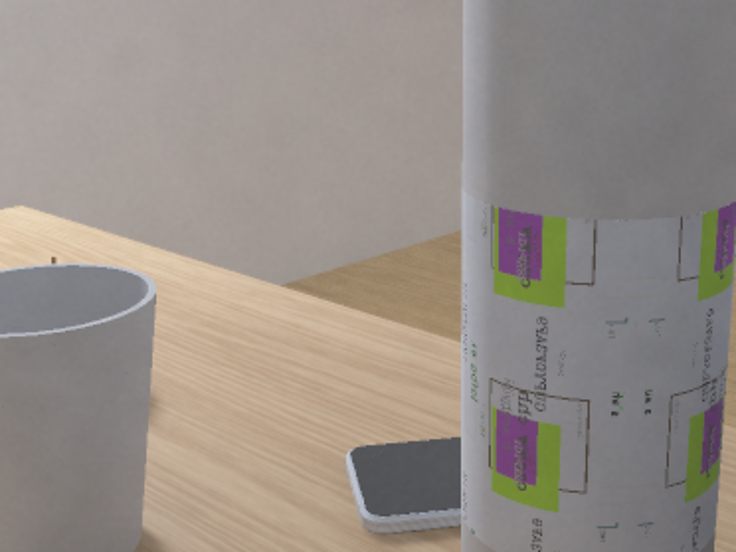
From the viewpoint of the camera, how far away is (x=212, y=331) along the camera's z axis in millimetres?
693

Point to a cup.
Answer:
(46, 412)

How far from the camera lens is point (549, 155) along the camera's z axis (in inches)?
12.61

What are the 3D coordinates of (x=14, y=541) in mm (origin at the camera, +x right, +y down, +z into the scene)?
(-128, 97, 427)

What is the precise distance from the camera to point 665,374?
33.6cm

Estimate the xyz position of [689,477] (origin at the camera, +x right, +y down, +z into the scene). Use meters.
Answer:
(0.101, 0.063, 0.352)

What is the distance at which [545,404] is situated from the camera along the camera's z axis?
343mm

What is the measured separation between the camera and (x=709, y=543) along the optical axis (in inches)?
14.67

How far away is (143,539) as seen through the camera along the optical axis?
18.26 inches

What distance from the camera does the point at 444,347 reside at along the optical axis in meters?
0.658

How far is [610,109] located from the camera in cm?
31.1
